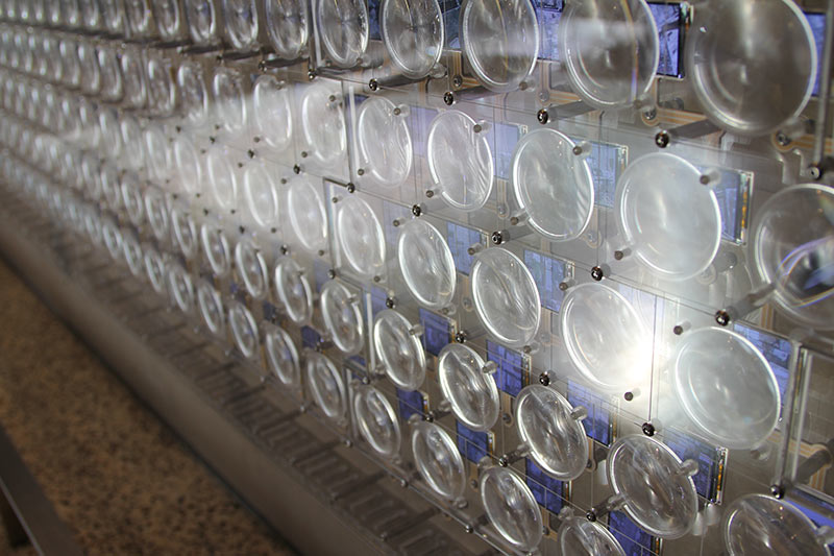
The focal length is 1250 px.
Say the depth of the illuminated blue square at column 507, row 367. Measure in m. No need to be exact. Tell me briefly. I'd estimate 1.2 metres.
